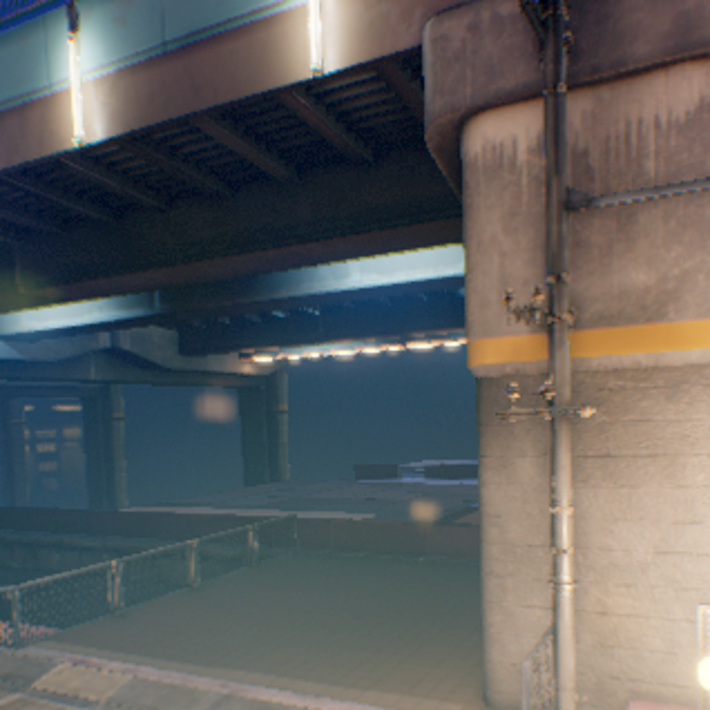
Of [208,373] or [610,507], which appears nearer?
[610,507]

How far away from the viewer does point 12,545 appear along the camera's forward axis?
87.1 ft

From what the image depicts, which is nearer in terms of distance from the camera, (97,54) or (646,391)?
(646,391)

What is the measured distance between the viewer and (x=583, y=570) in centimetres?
866

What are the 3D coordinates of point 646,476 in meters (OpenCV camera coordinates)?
(3.45, 1.49, 8.45)

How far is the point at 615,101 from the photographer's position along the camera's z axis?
893cm

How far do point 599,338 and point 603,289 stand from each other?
1.89 ft

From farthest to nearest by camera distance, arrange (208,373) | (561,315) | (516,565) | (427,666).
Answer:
(208,373) → (427,666) → (516,565) → (561,315)

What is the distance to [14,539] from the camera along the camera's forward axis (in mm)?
26250

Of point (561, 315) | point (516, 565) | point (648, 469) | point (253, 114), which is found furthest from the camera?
point (253, 114)

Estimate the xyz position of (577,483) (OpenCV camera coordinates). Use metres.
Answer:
(2.75, 1.64, 8.79)

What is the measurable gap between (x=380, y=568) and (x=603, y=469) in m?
10.6

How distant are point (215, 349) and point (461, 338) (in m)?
12.6

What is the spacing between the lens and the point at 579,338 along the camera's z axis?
8875 millimetres

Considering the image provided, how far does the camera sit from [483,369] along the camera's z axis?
31.0 ft

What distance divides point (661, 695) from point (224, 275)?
13829mm

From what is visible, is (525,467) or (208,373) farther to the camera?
(208,373)

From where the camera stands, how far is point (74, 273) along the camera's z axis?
735 inches

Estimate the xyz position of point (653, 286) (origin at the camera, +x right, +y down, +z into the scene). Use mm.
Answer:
(3420, -709, 8554)

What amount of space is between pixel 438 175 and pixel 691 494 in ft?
27.0

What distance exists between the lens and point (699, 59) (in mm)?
8557

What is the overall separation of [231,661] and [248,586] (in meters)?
5.42

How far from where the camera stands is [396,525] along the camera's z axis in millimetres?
19712
